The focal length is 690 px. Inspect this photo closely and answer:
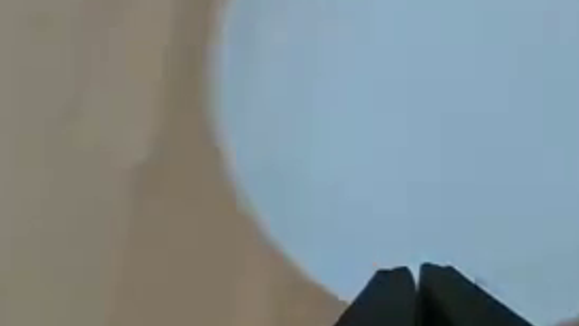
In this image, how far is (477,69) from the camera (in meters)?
0.263

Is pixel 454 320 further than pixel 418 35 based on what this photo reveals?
No

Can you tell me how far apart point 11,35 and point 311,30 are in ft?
0.447

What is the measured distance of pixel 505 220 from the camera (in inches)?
10.04

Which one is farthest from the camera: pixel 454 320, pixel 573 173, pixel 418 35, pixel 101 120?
pixel 101 120

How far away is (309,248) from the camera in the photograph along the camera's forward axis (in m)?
0.261

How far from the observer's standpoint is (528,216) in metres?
0.253

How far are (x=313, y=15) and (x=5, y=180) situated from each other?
151mm

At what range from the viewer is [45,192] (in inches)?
11.95

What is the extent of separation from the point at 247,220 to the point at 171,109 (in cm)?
5.7

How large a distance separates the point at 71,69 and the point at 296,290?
0.448ft

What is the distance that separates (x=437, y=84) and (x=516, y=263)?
0.244 feet

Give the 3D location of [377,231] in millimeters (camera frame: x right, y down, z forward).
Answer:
(33, 25, 256)

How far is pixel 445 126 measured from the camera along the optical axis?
10.17 inches

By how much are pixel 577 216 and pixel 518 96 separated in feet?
0.163

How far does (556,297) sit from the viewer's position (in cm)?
24.4

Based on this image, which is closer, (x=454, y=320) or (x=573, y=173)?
(x=454, y=320)

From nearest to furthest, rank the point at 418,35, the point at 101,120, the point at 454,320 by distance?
the point at 454,320 → the point at 418,35 → the point at 101,120

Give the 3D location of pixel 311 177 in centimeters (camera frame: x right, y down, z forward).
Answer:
(0.9, 0.6, 26.3)

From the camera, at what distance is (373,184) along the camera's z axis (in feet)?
0.847

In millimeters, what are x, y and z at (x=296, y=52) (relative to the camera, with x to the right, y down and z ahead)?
(4, -44, 275)

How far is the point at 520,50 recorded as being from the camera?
0.260m

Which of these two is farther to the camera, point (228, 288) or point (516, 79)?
point (228, 288)
